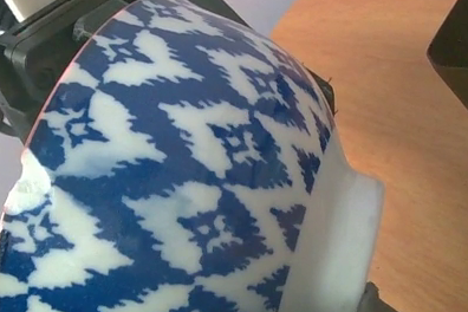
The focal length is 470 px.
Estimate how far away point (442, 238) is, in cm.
24.8
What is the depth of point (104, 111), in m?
0.077
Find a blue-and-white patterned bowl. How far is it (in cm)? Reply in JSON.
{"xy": [190, 227], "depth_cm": 7.3}
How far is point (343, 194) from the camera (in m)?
0.093
